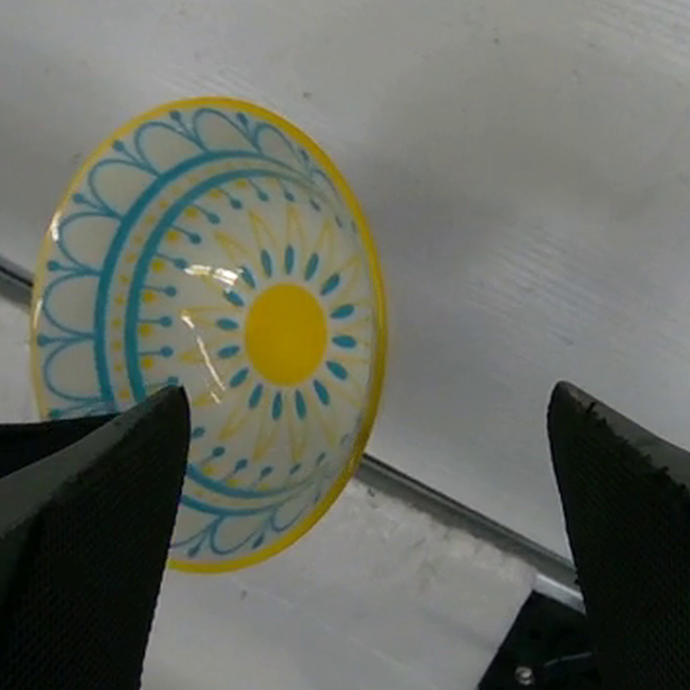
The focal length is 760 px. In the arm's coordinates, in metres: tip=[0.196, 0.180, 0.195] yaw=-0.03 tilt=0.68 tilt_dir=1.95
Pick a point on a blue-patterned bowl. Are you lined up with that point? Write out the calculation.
Blue-patterned bowl: at (209, 263)
Going straight down, the gripper lands at: (512, 223)
Gap right in the image: about -0.075 m
Gap up in the image: about 0.005 m, ignoring height (the point only appears below the landing spot because of the viewpoint)
Image right, in the arm's axes = (cos(yaw), sin(yaw)) = (cos(-0.03), sin(-0.03)) = (1.000, -0.030)
Image up, in the arm's axes = (-sin(yaw), cos(yaw)) = (0.030, 1.000)
Move = gap right * image right + gap up * image up = -0.075 * (1.000, -0.030) + 0.005 * (0.030, 1.000) = (-0.075, 0.007) m
Target = tip + move = (0.196, 0.180) + (-0.075, 0.007) = (0.121, 0.187) m
Length of the move = sqrt((-0.075)^2 + 0.007^2) = 0.075 m
Lined up (within 0.02 m)? 0.075 >= 0.02, so no
